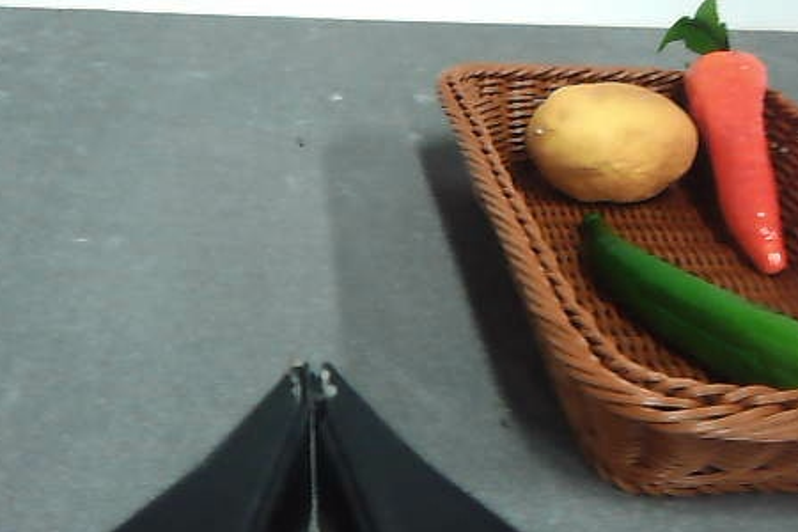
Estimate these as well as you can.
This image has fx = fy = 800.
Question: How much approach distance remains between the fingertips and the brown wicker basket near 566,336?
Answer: 11.4 centimeters more.

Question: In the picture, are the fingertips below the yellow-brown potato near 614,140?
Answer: Yes.

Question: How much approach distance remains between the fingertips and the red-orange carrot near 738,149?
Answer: 27.6 centimeters more.

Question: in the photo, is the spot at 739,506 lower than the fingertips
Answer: Yes.

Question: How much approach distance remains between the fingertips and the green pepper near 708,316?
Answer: 16.0 centimeters more.

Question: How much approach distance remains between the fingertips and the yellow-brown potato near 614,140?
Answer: 26.2 centimeters more.

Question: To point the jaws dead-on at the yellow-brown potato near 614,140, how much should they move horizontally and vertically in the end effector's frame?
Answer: Go 14.4 centimeters to the right and 2.5 centimeters down.

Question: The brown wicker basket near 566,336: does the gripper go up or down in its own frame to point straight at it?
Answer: In the end effector's frame, the vertical direction toward the brown wicker basket near 566,336 is down.

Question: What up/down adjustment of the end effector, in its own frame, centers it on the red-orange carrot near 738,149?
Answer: The up/down move of the end effector in its own frame that lines it up with the red-orange carrot near 738,149 is 3.3 centimeters down.

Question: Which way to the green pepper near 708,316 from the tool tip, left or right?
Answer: Confirmed: right.

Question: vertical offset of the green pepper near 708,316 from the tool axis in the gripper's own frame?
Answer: The TCP, moving up or down in the tool frame to center on the green pepper near 708,316, needs to go 6.7 centimeters down.

